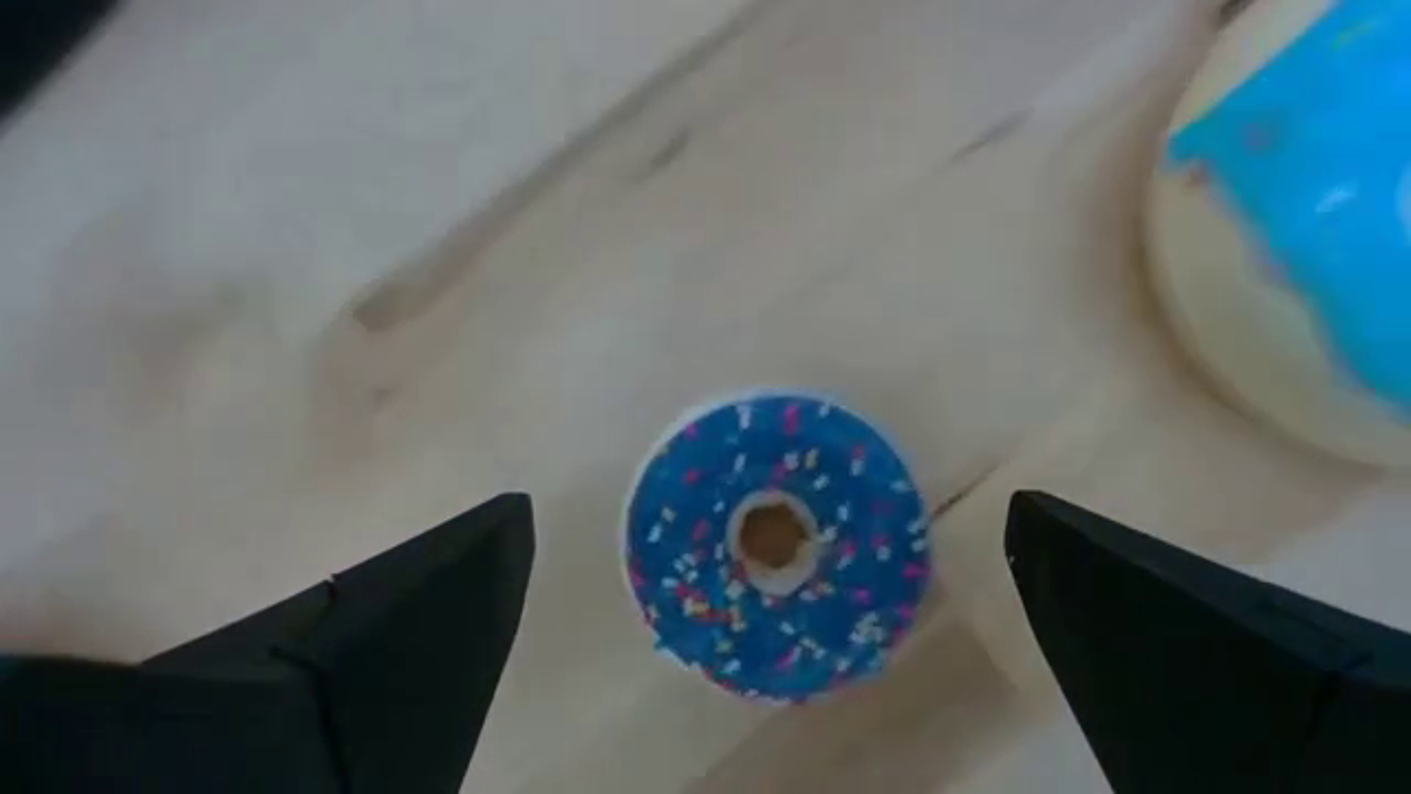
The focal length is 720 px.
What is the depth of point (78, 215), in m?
0.129
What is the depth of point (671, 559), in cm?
10.8
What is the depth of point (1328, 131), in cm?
9.4
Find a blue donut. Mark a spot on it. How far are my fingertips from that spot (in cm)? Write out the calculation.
Where the fingertips would meet: at (776, 529), depth ≈ 11.0 cm
Blue donut: at (781, 647), depth ≈ 10.6 cm
Ahead = object depth - fingertip depth = 10.6 - 11.0 = -0.4 cm
Right of the fingertips ≈ 0.1 cm
Down from the fingertips ≈ 1.7 cm
Straight-line distance = √(ahead² + right² + down²) = √((-0.4)² + 0.1² + 1.7²) = 1.7 cm
